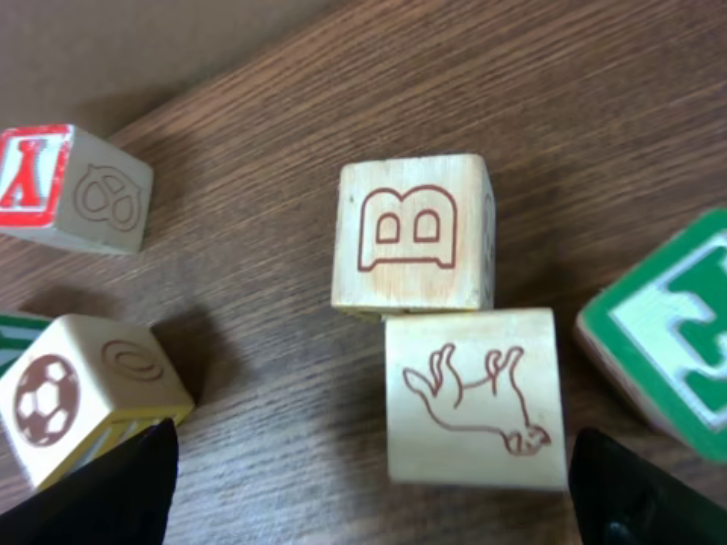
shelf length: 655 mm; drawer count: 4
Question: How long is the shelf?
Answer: 655 mm

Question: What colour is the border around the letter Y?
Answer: The border around the Y is red.

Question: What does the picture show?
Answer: Several wooden toy blocks with letters and drawings lie on a dark wood-grain surface, with two dark gripper tips at the bottom edge.

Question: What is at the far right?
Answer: A green and white letter block

Question: Camera-to-football cube at (93, 389) range? Round it. Answer in a sentence.
Answer: It's 11 cm away.

